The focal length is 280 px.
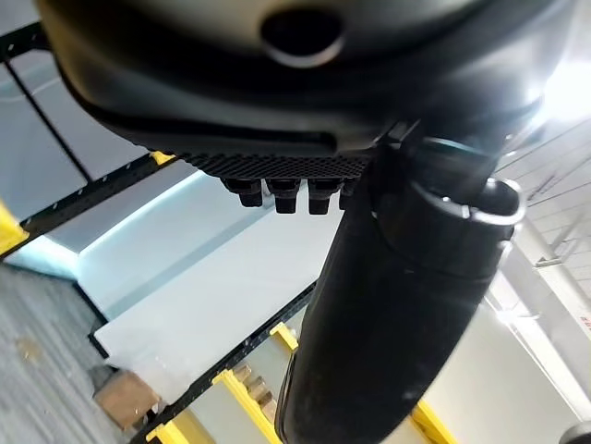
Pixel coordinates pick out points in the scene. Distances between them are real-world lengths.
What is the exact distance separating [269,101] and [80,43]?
1.24 inches

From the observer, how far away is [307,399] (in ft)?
0.249

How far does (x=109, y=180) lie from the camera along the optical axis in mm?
638

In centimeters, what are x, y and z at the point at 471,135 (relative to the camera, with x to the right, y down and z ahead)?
(3.2, -1.9, 5.2)

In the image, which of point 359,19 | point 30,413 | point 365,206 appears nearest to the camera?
point 359,19

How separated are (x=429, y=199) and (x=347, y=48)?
0.100 feet

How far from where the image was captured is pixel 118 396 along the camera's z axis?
4.028 ft

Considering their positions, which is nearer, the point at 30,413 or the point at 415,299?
the point at 415,299

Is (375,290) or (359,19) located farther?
(375,290)

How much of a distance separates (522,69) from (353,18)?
29 mm

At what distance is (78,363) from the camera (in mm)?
1314

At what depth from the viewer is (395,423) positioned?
75mm

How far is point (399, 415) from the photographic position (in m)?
0.073

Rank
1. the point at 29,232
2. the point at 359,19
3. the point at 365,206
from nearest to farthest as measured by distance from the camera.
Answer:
the point at 359,19, the point at 365,206, the point at 29,232

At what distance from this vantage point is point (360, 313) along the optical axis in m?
0.065

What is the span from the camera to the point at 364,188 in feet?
0.202

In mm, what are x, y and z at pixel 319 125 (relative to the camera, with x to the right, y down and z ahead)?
(3, -21, 53)

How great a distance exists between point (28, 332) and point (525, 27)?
1.721 meters

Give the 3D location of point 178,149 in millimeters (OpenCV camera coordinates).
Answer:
(-28, -19, 62)

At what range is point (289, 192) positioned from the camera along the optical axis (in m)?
0.152

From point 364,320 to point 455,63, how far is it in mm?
53

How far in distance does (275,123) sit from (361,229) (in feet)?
0.094

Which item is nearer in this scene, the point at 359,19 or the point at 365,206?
the point at 359,19
